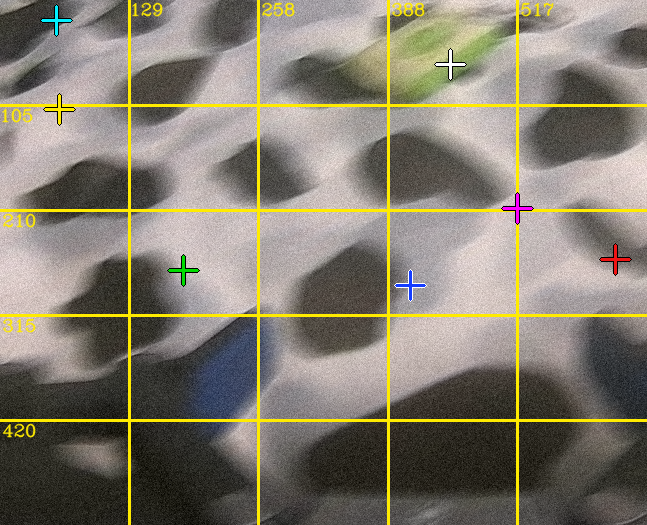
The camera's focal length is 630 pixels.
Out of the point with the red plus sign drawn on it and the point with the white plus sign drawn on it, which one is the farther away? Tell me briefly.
The point with the white plus sign drawn on it is the farther one.

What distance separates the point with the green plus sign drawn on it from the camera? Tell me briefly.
It's about 0.287 meters away.

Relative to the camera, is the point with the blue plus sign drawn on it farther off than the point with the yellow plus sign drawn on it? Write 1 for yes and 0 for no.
0

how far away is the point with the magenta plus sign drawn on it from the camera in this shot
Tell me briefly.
I'd estimate 0.295 meters.

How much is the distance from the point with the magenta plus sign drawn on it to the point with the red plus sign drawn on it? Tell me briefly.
~0.055 meters

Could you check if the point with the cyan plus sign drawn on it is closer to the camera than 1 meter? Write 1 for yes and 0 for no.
1

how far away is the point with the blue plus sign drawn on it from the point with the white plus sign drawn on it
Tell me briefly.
~0.167 meters

